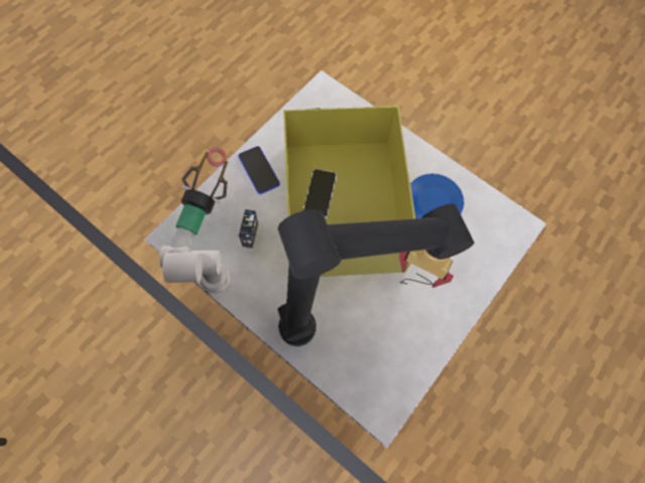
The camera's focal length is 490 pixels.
Question: The plate seen at (434, 193): less than 3 m from camera? Yes or no?
Answer: Yes.

Question: Which of the surface at (207, 242) and the surface at (104, 134) is the camera farther from?
Answer: The farther one is the surface at (104, 134).

Question: Going by depth from the camera, is the surface at (24, 324) the nearer one relative to the box seen at (248, 228)? Yes or no?
Answer: No.

Question: Distance from camera to the surface at (559, 370) minus distance to the surface at (280, 270): what is it? I need it in m.
Answer: Close to 0.6 m.

Question: In this picture, how far from the camera is the phone seen at (320, 191)? I need it in m.
Answer: The camera is 1.3 m from the phone seen at (320, 191).

